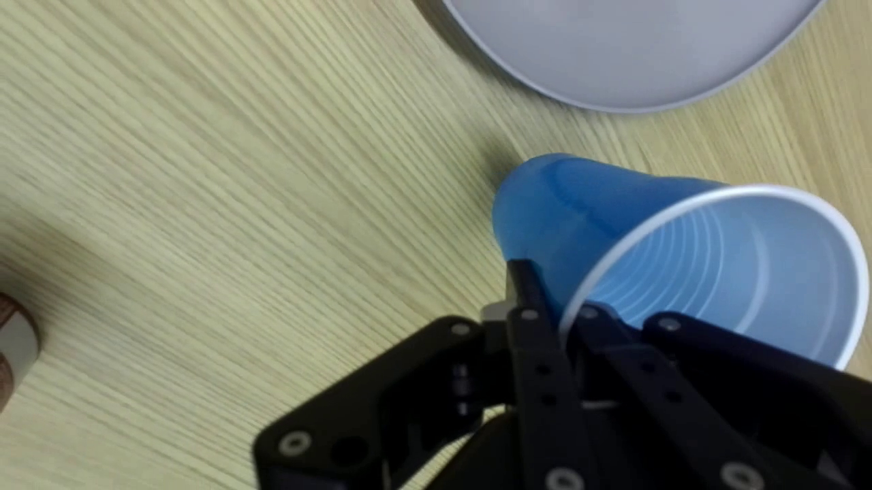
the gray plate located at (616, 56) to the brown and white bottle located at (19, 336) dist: 30.2 centimetres.
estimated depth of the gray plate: 25.3 centimetres.
